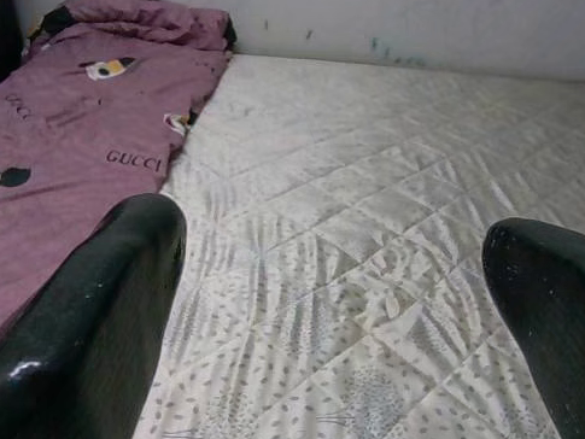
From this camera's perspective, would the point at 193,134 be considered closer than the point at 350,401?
No

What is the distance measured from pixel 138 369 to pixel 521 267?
6.8 centimetres

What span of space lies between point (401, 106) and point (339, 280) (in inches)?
23.63

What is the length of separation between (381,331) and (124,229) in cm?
51.3

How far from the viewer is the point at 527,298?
8.6cm

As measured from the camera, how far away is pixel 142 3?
47.39 inches

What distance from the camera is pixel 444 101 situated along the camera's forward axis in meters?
1.14

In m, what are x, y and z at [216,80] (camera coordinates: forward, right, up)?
(1.116, -0.173, 0.317)

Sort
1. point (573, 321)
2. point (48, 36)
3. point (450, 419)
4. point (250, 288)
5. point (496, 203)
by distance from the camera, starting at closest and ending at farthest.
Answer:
point (573, 321), point (450, 419), point (250, 288), point (496, 203), point (48, 36)

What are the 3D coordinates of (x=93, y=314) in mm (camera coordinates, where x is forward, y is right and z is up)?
(64, -25, -12)

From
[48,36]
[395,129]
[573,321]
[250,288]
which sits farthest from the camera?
[48,36]

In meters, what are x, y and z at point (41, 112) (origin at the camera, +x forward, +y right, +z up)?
(0.892, -0.451, 0.193)

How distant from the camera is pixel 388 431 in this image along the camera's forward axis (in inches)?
18.27

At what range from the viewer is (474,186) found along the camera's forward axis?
835mm

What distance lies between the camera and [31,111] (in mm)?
892

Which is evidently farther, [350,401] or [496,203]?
[496,203]

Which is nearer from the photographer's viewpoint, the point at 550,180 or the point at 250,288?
the point at 250,288

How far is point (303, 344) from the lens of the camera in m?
0.54

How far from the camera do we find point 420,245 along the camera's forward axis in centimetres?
69.2

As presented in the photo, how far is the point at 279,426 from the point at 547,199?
1.993 feet

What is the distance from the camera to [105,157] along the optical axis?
0.80m

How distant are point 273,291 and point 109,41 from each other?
0.88m

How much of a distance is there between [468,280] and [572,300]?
600 millimetres
